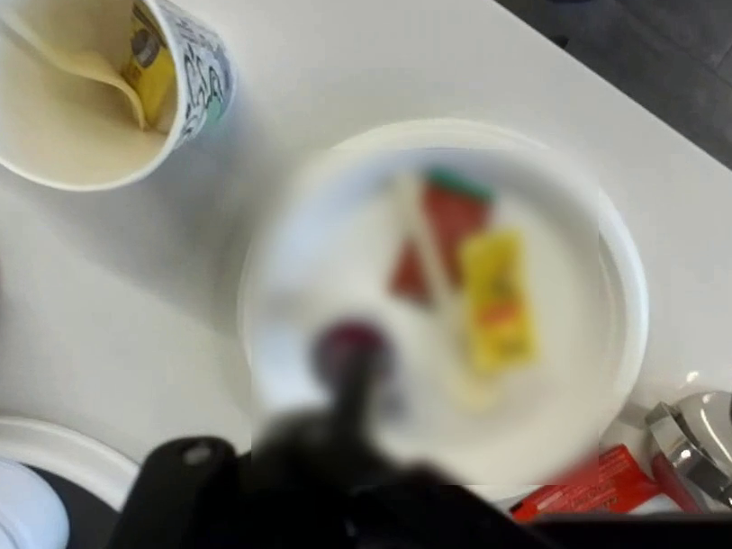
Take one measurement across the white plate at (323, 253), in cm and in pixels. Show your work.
Actual size ~ 22.5 cm
Opposite edges: (258, 238), (641, 360)
Size in pixels = sqrt((641 - 258)**2 + (360 - 238)**2) = 402 px
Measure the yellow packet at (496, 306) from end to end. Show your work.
Actual size ~ 8.0 cm
Opposite edges: (486, 233), (505, 367)
Size in pixels = sqrt((505 - 486)**2 + (367 - 233)**2) = 135 px
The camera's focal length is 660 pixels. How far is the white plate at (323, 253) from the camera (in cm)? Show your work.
Depth = focal length * actual size / size in pixels = 660 * 22.5 / 402 = 36.9 cm
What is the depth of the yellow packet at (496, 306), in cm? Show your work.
Depth = focal length * actual size / size in pixels = 660 * 8.0 / 135 = 39.1 cm
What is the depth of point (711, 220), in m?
0.364
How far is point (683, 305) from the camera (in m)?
0.378
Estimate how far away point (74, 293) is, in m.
0.379
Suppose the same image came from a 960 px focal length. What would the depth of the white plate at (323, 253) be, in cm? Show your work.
Depth = focal length * actual size / size in pixels = 960 * 22.5 / 402 = 53.7 cm
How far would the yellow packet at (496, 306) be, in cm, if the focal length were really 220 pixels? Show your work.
Depth = focal length * actual size / size in pixels = 220 * 8.0 / 135 = 13.0 cm
